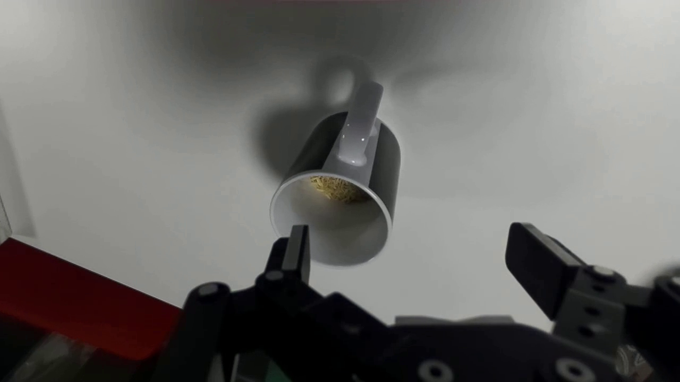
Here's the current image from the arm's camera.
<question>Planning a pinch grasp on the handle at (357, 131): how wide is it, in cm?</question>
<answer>1.9 centimeters</answer>
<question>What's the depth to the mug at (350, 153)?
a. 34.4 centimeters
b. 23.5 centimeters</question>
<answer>b</answer>
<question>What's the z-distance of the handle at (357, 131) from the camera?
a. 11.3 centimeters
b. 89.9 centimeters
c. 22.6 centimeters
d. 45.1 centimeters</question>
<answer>c</answer>
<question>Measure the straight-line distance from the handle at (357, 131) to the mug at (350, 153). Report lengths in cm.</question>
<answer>1.6 centimeters</answer>
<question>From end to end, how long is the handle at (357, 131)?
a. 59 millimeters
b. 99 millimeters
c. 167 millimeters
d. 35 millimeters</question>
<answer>a</answer>
